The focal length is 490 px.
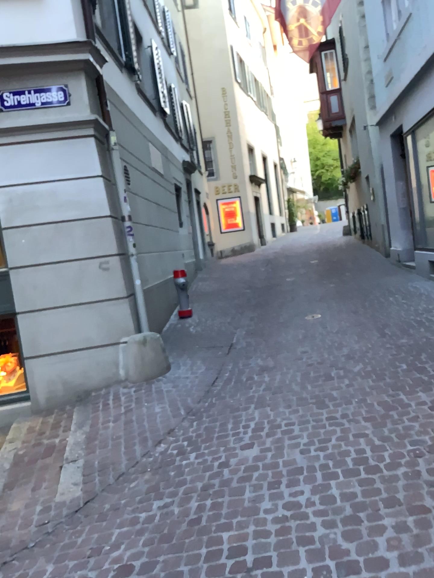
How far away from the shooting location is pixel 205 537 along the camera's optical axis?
7.66 feet

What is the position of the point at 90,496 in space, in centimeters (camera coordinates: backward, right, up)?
(-309, -80, -136)

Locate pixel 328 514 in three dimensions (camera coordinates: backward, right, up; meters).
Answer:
(-2.29, 0.53, -1.09)

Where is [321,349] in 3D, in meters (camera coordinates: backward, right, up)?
(-4.84, 1.04, -0.67)

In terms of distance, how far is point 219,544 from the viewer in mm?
2258

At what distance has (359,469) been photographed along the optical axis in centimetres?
262

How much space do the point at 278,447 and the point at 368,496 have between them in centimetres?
80

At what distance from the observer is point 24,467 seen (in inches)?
148

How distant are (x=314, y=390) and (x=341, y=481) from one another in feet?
4.38

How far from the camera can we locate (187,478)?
2980mm

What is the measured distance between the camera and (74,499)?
3.12 meters

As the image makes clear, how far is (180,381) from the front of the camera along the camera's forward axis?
4.80m

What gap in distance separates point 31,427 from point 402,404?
3306 millimetres

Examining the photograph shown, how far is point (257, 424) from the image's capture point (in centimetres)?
350

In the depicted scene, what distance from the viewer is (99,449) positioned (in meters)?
3.70
